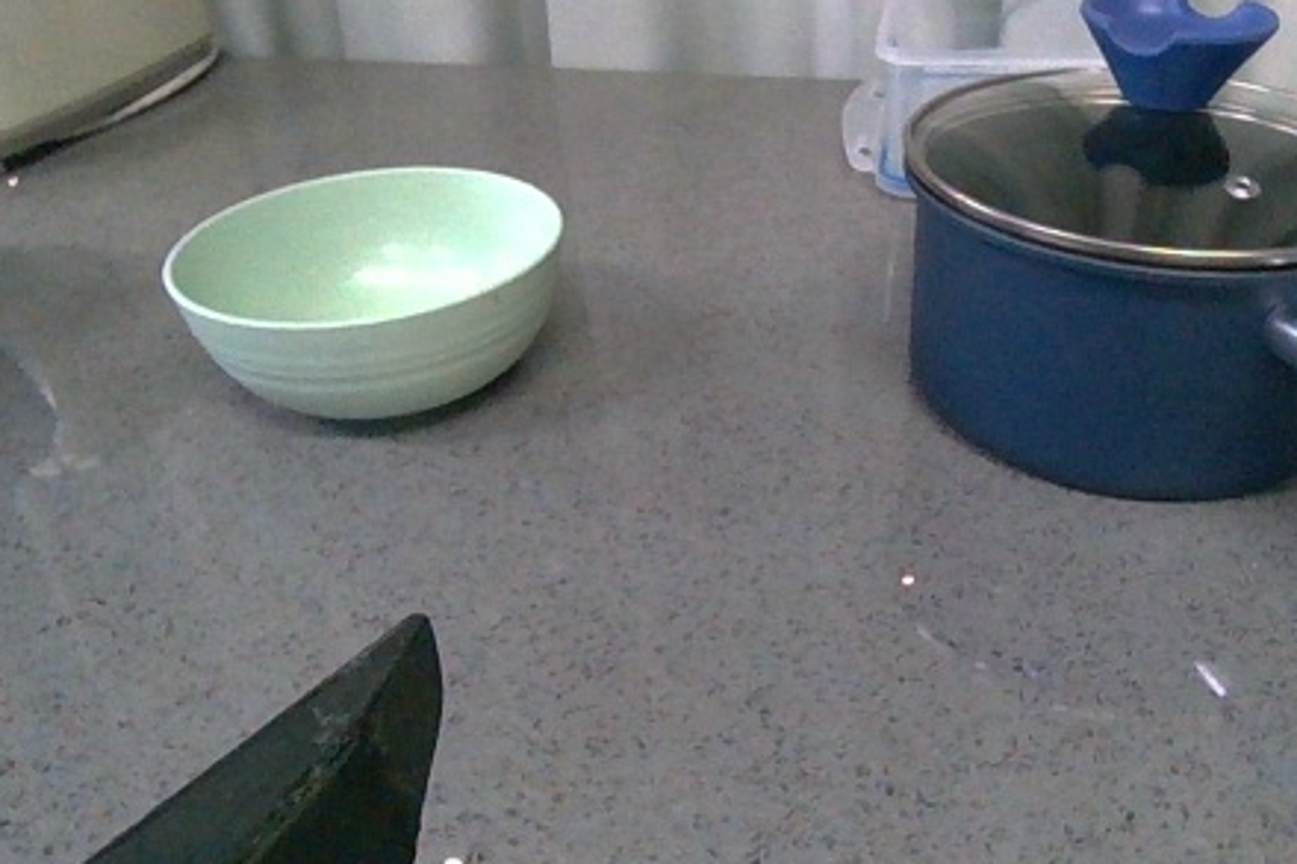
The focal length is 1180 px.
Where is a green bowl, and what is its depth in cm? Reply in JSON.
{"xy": [375, 334], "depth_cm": 36.7}
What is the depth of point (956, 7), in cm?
75.4
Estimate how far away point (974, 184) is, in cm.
36.8
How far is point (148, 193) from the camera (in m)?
0.606
